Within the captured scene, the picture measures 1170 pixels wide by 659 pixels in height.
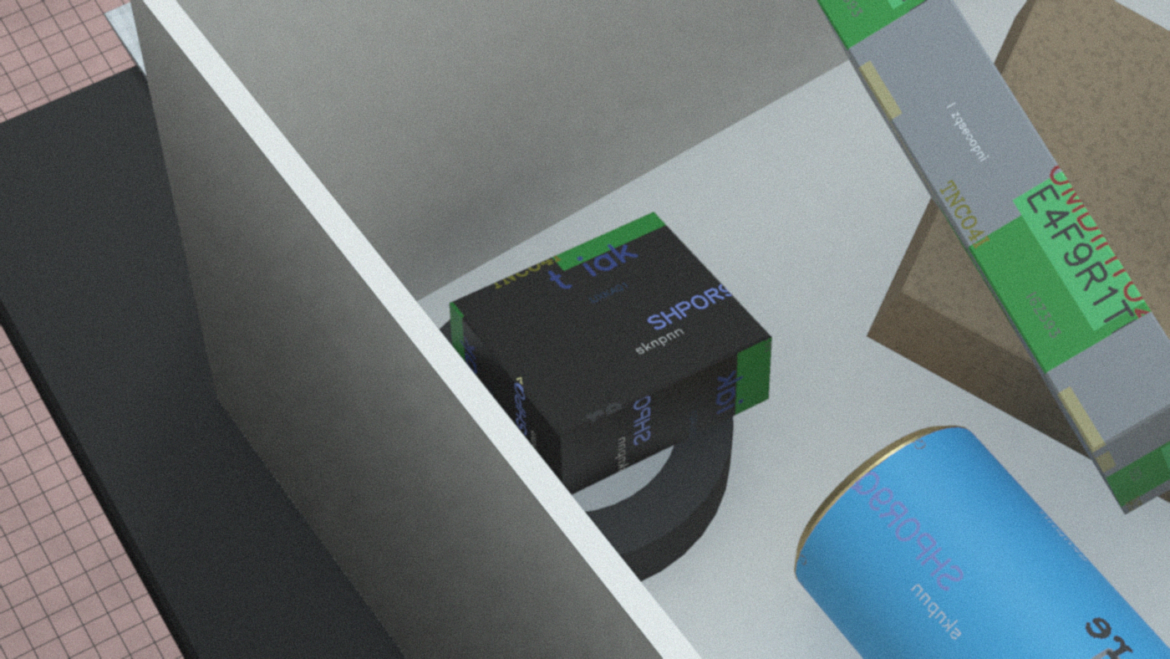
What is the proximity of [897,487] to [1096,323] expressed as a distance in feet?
0.287

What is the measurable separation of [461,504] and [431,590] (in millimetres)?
86

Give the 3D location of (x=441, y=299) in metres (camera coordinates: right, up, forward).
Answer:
(-0.051, 0.011, 0.926)

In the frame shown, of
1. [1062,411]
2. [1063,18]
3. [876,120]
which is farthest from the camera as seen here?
[876,120]

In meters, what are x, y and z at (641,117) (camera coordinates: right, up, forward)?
(0.020, 0.076, 0.928)

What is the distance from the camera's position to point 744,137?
967 millimetres

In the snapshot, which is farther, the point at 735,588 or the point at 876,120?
the point at 876,120

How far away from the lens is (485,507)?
26.51 inches

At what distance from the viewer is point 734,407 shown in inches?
33.60

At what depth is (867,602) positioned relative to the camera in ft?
2.616

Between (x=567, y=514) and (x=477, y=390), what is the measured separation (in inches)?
1.67

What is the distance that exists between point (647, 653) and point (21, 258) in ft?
1.342

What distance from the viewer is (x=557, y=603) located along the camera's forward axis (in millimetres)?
660

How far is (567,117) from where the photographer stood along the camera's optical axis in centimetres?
89.8

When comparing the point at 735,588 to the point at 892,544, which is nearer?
the point at 892,544

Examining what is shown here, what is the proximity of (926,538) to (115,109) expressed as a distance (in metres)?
0.373

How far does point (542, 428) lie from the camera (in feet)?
2.698

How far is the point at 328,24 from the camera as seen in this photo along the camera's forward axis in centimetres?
78.1

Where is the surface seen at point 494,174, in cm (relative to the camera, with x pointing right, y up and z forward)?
(-3.2, 5.4, 89.6)

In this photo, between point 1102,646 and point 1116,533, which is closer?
point 1102,646

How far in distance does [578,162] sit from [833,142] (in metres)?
0.105

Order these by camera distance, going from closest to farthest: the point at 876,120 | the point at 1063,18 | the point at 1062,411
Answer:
the point at 1062,411 < the point at 1063,18 < the point at 876,120

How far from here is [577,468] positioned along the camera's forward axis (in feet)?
2.712
